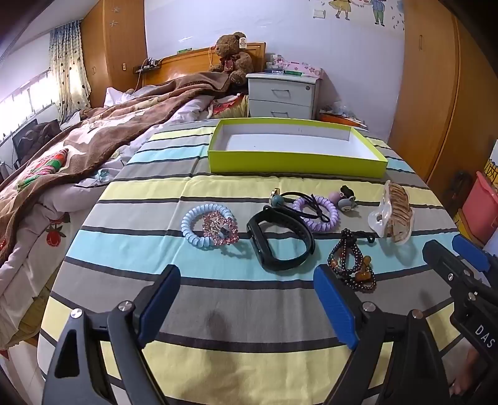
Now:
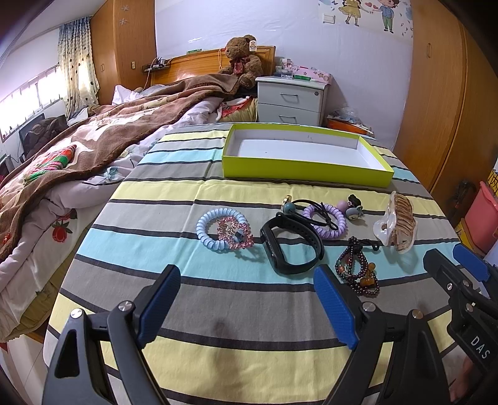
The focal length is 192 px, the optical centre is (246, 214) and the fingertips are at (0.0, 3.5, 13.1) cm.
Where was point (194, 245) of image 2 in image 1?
[180, 242]
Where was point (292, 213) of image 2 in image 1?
[281, 206]
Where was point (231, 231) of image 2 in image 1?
[216, 227]
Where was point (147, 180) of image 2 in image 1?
[134, 179]
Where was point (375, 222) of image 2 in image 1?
[370, 213]
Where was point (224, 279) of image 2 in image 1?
[210, 277]
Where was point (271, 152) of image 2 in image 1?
[260, 146]
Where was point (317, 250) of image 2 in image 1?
[308, 244]
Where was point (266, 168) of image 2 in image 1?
[254, 162]
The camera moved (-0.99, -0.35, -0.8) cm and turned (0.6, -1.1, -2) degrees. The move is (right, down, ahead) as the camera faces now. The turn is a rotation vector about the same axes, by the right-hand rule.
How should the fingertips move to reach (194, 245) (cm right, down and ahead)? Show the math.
Match in image 1: (180, 242)
Lens distortion: too large to triangulate
Depth ~ 18.6 cm
Right of the camera = (x - centre x) * depth / focal length = (194 - 246) * 18.6 / 192 = -5.0 cm
Down from the camera = (y - centre y) * depth / focal length = (245 - 214) * 18.6 / 192 = 3.0 cm
From the fingertips = (right, down, depth) - fingertips = (-5.0, 3.0, 18.6) - (0.0, 3.5, 13.1) = (-5.0, -0.5, 5.5) cm
Between the fingers? no
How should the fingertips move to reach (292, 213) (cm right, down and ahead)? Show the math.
Match in image 1: (281, 206)
Lens distortion: small
With the camera's turn undone = (281, 206) rotated by (-0.6, 1.1, 2) degrees = (285, 209)
Disparity in x = 285 - 292 = -7 px, too small to triangulate
Depth ~ 19.1 cm
Right of the camera = (x - centre x) * depth / focal length = (292 - 246) * 19.1 / 192 = 4.6 cm
Down from the camera = (y - centre y) * depth / focal length = (213 - 214) * 19.1 / 192 = -0.1 cm
From the fingertips = (right, down, depth) - fingertips = (4.6, -0.1, 19.1) - (0.0, 3.5, 13.1) = (4.6, -3.6, 6.0) cm
Between the fingers? no
